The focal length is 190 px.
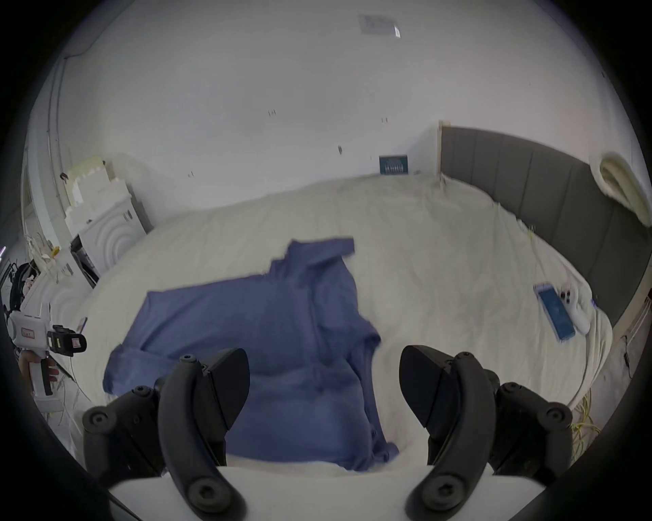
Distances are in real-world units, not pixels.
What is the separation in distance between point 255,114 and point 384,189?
82.7 cm

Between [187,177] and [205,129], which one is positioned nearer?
[205,129]

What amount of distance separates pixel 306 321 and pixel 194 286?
349 mm

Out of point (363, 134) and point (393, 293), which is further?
point (363, 134)

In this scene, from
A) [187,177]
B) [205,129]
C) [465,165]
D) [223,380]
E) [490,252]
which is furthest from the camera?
[187,177]

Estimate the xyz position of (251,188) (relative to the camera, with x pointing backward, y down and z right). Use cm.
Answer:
(-109.6, -45.5, -47.2)

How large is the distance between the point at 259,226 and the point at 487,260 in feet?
2.35

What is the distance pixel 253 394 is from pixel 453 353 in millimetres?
309

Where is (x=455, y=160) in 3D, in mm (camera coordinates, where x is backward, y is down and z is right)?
(-741, -503, 646)

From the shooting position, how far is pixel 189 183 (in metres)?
1.04

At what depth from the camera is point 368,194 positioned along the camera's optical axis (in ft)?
2.48

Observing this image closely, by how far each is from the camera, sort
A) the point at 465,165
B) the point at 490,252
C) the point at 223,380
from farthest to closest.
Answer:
the point at 465,165, the point at 490,252, the point at 223,380

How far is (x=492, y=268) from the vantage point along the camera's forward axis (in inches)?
13.07

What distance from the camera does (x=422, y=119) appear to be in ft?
2.76

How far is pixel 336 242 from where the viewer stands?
0.49 meters

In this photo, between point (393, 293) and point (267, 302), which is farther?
point (267, 302)

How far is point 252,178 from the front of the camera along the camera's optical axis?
105.9 centimetres

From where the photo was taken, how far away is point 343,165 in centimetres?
103.5

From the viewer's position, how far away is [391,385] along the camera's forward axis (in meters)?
0.23

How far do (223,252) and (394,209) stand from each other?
583mm

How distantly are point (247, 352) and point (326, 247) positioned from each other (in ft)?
0.97

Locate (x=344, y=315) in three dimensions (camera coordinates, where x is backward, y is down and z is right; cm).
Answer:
(-32.1, 9.4, 3.1)

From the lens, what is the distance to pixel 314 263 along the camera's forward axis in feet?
1.40
